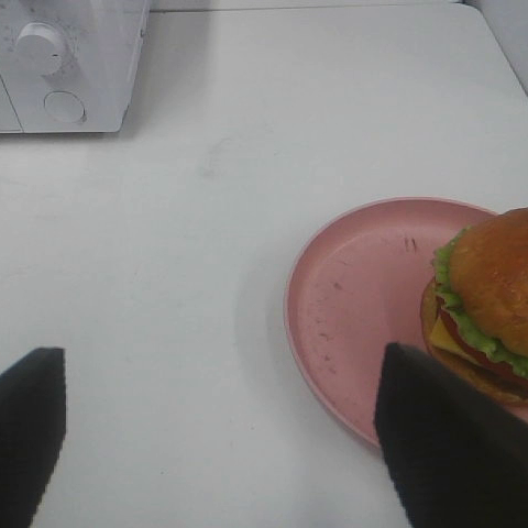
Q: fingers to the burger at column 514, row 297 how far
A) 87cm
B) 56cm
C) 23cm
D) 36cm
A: C
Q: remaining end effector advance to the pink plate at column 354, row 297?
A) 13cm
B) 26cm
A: B
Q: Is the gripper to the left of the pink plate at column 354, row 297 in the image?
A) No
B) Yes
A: B
